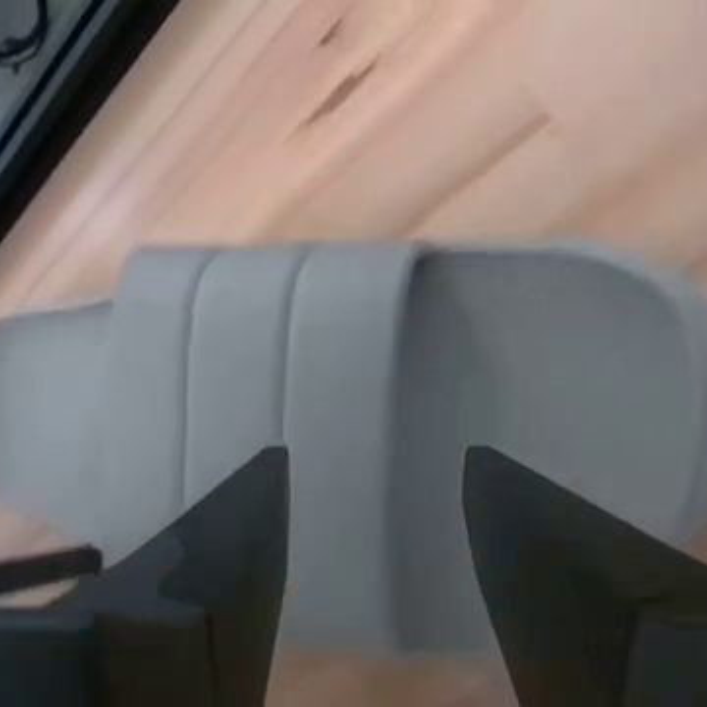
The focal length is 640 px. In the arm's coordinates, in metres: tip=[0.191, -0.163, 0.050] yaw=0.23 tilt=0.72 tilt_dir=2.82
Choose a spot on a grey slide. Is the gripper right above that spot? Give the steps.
Grey slide: pixel (350, 442)
Going straight down, the gripper lands at: (506, 433)
Error right in the picture ≈ -0.019 m
Error up in the picture ≈ 0.000 m
Picture right, in the arm's axes = (cos(yaw), sin(yaw)) = (cos(0.23), sin(0.23)) = (0.974, 0.228)
Picture up, in the arm's axes = (-sin(yaw), cos(yaw)) = (-0.228, 0.974)
Move = error right · picture right + error up · picture up = -0.019 · (0.974, 0.228) + 0.000 · (-0.228, 0.974) = (-0.019, -0.004) m
New position = tip + move = (0.191, -0.163) + (-0.019, -0.004) = (0.172, -0.167) m
Length of the move = √((-0.019)² + (-0.004)²) = 0.019 m
Lined up (within 0.02 m)? 0.019 < 0.02, so yes
